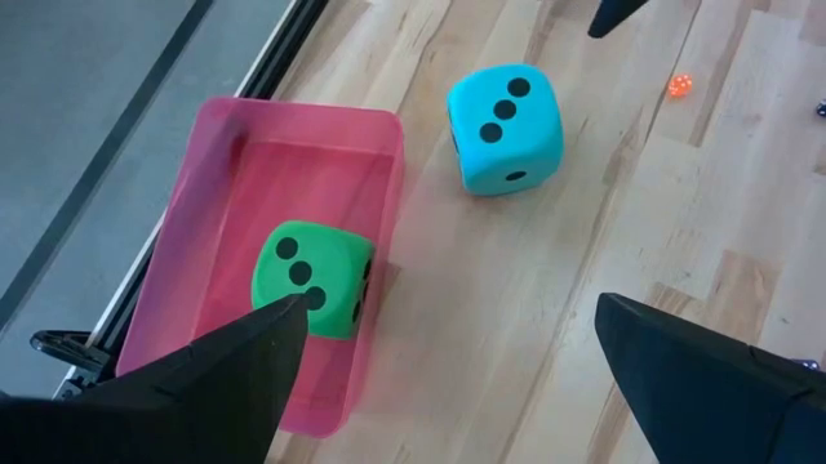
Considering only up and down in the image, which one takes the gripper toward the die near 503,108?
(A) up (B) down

(A) up

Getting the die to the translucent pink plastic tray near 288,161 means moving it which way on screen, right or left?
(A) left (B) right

(A) left

